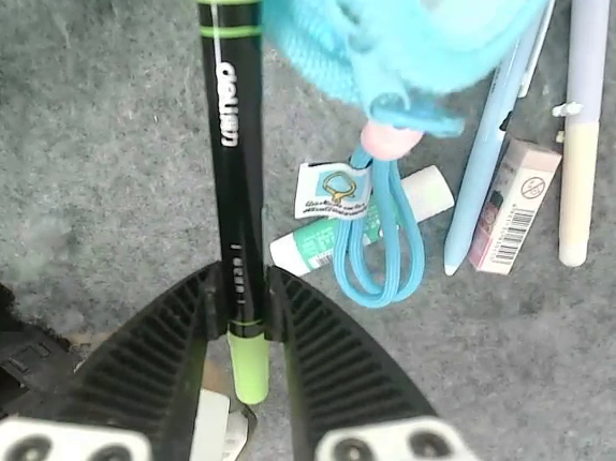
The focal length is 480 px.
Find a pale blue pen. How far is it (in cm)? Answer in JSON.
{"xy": [493, 161], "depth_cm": 20.4}
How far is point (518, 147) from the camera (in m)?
0.204
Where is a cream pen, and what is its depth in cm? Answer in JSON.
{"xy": [575, 139], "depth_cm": 20.2}
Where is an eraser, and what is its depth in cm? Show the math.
Location: (514, 205)
Opposite edges: (487, 272), (537, 145)
Size in pixels = √((537 − 487)² + (272 − 145)²) = 136 px
Physical size ≈ 6.0 cm
Depth = focal length × physical size / size in pixels = 480 × 6.0 / 136 = 21.2 cm
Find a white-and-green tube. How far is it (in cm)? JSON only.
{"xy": [423, 193], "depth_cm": 20.2}
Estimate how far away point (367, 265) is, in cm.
23.5
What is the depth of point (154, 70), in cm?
19.6
